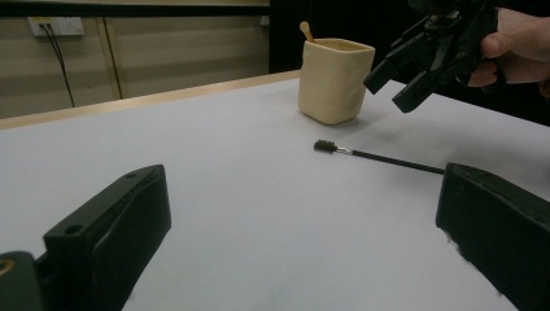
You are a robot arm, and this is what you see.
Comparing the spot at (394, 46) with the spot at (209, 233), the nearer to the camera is the spot at (209, 233).
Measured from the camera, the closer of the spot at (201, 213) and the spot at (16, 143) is the spot at (201, 213).
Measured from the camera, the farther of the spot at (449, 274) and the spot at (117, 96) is the spot at (117, 96).
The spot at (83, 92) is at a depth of 1.29 m.
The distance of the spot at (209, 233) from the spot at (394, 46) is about 0.32 m.
